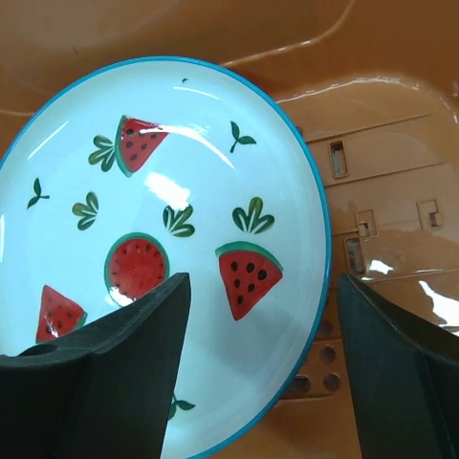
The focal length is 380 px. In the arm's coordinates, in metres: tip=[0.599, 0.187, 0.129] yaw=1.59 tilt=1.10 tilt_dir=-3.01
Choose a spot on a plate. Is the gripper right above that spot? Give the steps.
Plate: at (161, 167)
Where the gripper would land: (275, 286)
Gap right in the image ≈ -0.063 m
Gap up in the image ≈ 0.064 m
Image right, in the arm's axes = (cos(yaw), sin(yaw)) = (cos(1.59), sin(1.59)) = (-0.019, 1.000)
Image up, in the arm's axes = (-sin(yaw), cos(yaw)) = (-1.000, -0.019)
Move = gap right * image right + gap up * image up = -0.063 * (-0.019, 1.000) + 0.064 * (-1.000, -0.019) = (-0.063, -0.064) m
New position = tip + move = (0.599, 0.187) + (-0.063, -0.064) = (0.536, 0.123) m
Length of the move = sqrt((-0.063)^2 + (-0.064)^2) = 0.090 m
Lined up (within 0.02 m)? 0.090 >= 0.02, so no
